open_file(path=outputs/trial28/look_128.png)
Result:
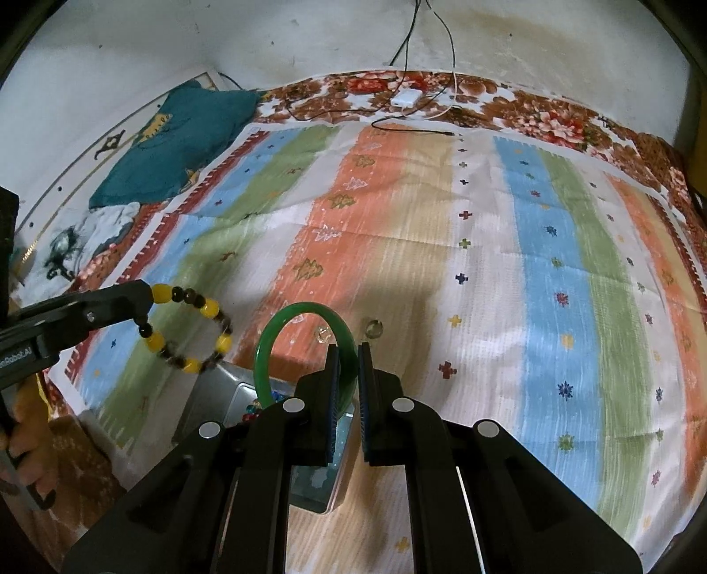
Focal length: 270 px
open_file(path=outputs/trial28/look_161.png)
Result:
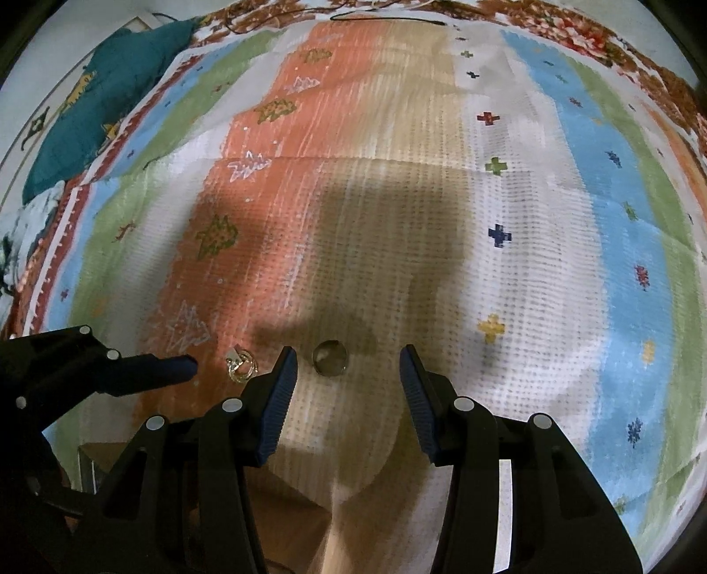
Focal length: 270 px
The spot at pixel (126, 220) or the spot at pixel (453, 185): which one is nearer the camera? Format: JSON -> {"answer": "spot at pixel (453, 185)"}
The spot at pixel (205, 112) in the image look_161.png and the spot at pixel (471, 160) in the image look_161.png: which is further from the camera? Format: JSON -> {"answer": "spot at pixel (205, 112) in the image look_161.png"}
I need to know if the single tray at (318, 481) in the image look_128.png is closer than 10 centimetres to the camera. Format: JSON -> {"answer": false}
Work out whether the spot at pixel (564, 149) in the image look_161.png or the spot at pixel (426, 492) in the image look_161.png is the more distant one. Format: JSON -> {"answer": "spot at pixel (564, 149) in the image look_161.png"}
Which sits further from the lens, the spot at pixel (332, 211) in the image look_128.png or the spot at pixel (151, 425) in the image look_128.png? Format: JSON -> {"answer": "spot at pixel (332, 211) in the image look_128.png"}
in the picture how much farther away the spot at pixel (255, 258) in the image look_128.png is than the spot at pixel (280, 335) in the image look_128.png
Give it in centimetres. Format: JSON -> {"answer_cm": 7.9}
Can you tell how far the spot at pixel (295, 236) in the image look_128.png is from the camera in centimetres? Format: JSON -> {"answer_cm": 38.7}
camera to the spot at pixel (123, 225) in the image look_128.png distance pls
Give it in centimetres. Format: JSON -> {"answer_cm": 49.3}
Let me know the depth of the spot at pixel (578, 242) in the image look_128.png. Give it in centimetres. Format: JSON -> {"answer_cm": 30.9}
